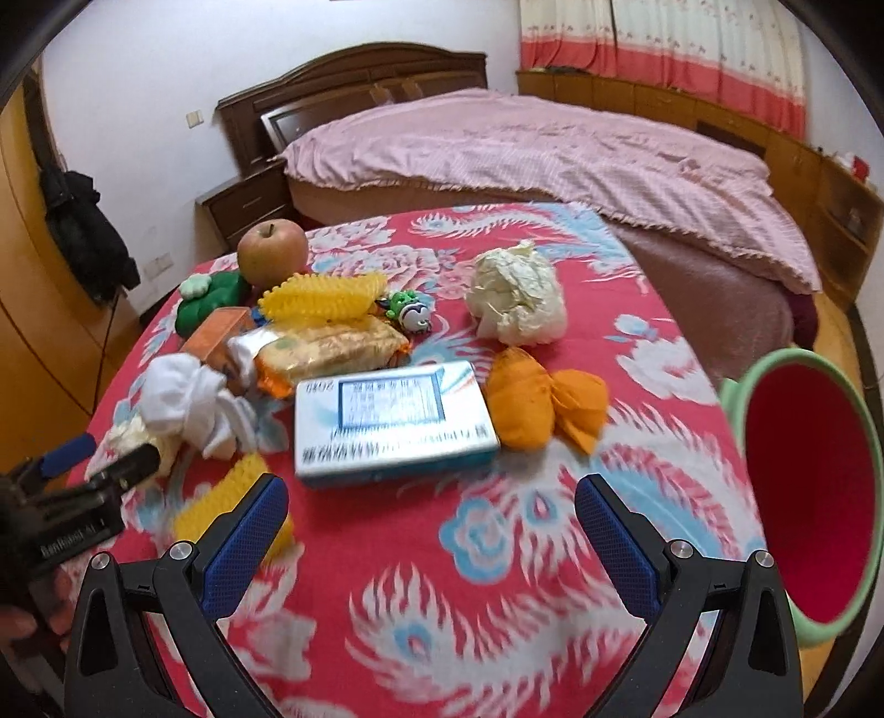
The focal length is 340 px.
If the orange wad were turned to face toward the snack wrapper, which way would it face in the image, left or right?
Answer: Left
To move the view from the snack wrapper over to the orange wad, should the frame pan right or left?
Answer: Right
